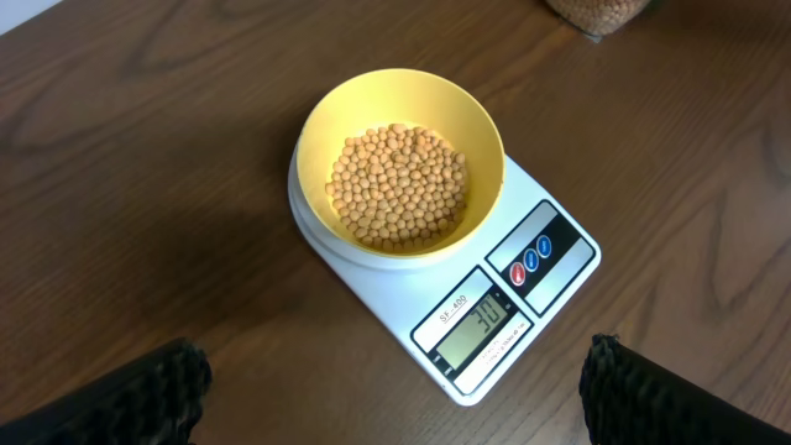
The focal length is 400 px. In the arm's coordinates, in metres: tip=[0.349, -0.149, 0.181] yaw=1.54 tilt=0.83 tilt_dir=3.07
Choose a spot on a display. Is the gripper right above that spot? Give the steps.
Display: at (476, 324)
Spot straight below the gripper: (383, 375)
Gap right in the image ≈ 0.060 m
Gap up in the image ≈ 0.033 m
Image right, in the arm's axes = (cos(yaw), sin(yaw)) = (cos(1.54), sin(1.54)) = (0.031, 1.000)
Image up, in the arm's axes = (-sin(yaw), cos(yaw)) = (-1.000, 0.031)
Move = gap right × image right + gap up × image up = 0.060 × (0.031, 1.000) + 0.033 × (-1.000, 0.031) = (-0.031, 0.061) m
Goal = tip + move = (0.349, -0.149) + (-0.031, 0.061) = (0.318, -0.088) m
Distance to move = √((-0.031)² + 0.061²) = 0.068 m
Lined up (within 0.02 m)? 0.068 ≥ 0.02, so no
